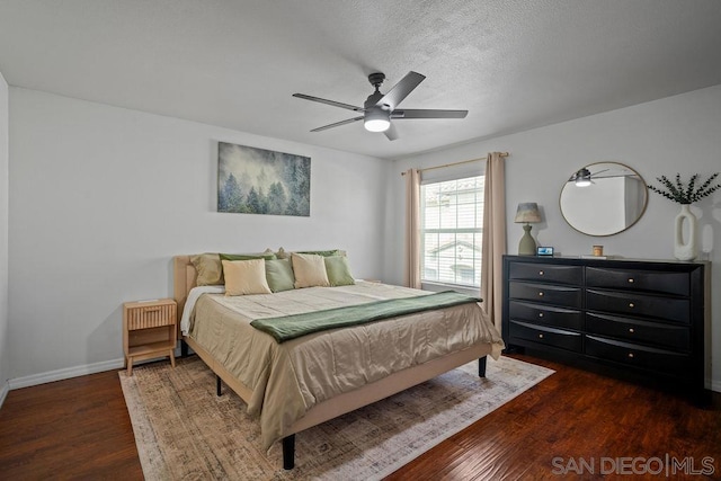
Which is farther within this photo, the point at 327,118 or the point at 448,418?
the point at 327,118

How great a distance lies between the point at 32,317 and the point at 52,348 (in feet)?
1.08

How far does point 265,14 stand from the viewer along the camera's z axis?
1.97 metres

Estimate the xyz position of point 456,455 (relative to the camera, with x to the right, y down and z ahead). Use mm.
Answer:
(570, 1273, 2045)

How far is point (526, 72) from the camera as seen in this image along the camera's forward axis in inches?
104

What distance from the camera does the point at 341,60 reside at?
8.04ft

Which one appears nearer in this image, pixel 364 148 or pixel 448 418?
pixel 448 418

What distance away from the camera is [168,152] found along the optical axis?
12.1 ft

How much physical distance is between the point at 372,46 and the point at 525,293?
283cm

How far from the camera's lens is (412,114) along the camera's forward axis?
2627 millimetres

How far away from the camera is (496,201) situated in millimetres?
4281

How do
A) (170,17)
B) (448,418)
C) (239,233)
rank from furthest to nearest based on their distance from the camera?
(239,233), (448,418), (170,17)

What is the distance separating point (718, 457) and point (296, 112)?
4036 mm

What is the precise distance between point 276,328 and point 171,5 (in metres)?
1.90

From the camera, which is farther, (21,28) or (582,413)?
(582,413)

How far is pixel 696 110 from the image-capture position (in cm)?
299

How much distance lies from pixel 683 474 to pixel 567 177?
2.79 meters

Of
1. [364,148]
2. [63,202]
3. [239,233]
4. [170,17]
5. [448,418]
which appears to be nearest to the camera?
[170,17]

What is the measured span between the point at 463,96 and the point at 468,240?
7.18ft

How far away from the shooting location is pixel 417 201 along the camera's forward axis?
17.4ft

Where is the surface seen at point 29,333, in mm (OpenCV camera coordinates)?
(-2884, 815, 3016)

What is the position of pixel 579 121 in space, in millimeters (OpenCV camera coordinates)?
(2332, -1271, 3680)

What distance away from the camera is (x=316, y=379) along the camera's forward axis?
2006 mm
